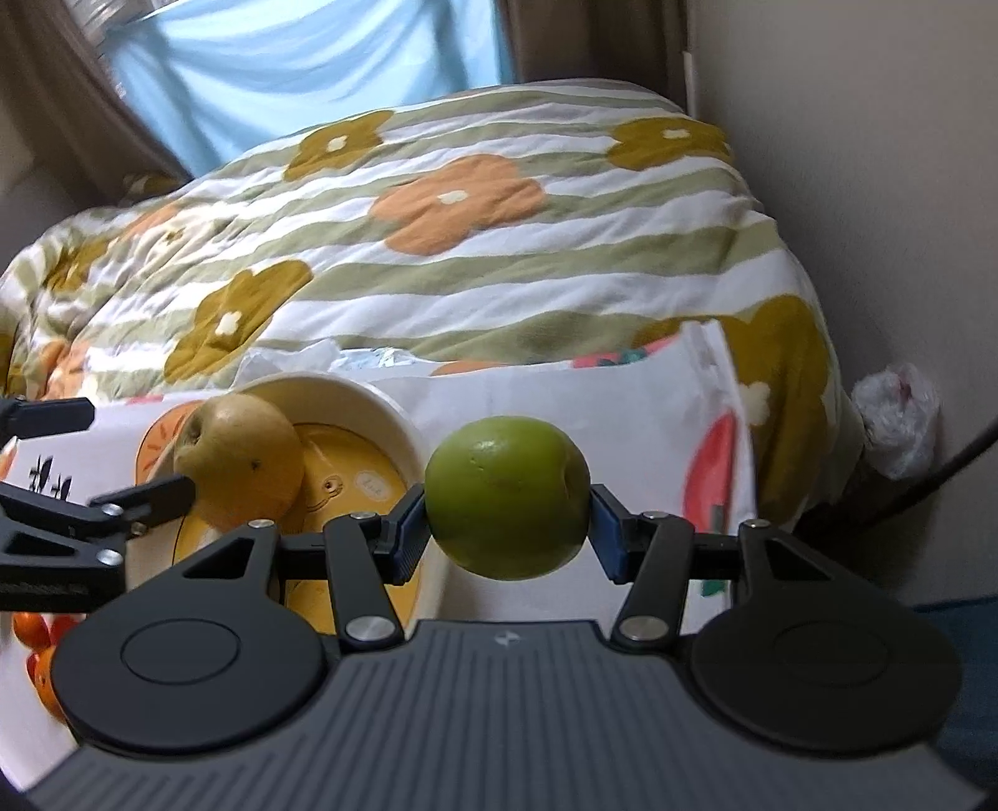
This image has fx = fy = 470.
The physical width of the green apple near (507, 483) comes out to 4 cm.
The green apple near (507, 483) sits 11 cm from the camera.
